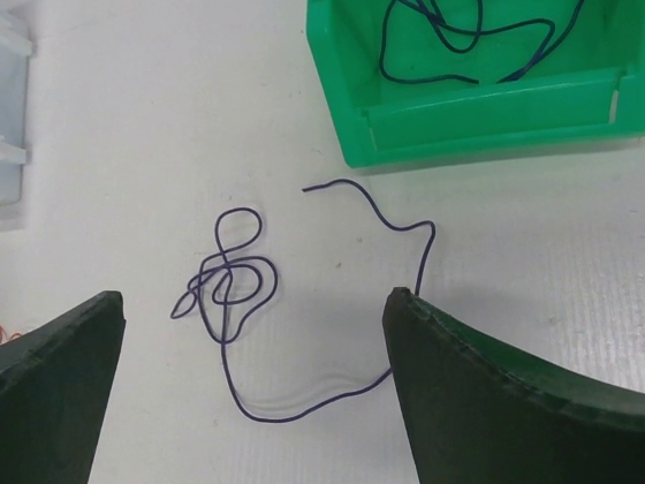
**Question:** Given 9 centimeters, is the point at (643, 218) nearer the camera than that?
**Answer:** No.

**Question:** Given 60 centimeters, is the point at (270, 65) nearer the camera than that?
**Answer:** Yes.

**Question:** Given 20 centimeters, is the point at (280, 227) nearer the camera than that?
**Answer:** No.

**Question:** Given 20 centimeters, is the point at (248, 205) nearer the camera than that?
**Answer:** No.

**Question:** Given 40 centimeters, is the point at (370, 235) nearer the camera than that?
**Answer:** Yes.

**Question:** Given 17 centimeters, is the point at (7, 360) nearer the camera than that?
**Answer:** Yes.

